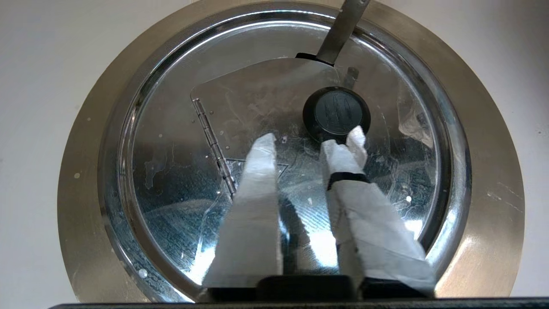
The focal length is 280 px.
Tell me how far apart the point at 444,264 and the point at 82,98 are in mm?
273

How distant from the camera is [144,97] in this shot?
200mm

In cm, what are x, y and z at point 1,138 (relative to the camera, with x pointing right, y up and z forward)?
(-20.0, 1.2, 19.9)

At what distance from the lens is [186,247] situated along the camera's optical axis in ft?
0.553

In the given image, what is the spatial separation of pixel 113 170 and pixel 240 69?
0.114 metres

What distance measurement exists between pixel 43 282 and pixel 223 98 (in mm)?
163

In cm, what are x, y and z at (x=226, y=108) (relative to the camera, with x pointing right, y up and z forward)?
(-3.6, 3.4, 20.0)

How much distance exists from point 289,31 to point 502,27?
0.176 m

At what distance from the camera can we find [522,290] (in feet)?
0.545

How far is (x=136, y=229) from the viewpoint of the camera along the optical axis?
16.9 cm

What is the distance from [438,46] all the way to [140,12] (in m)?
0.247

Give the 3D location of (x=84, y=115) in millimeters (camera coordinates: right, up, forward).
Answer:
(-136, 28, 193)

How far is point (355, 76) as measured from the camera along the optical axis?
0.687 ft

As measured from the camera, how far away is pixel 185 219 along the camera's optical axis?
0.175 metres

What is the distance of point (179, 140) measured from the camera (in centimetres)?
19.2

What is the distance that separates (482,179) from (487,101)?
6.1 cm

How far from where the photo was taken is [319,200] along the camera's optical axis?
17.5 centimetres

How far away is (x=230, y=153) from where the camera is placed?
0.616 ft
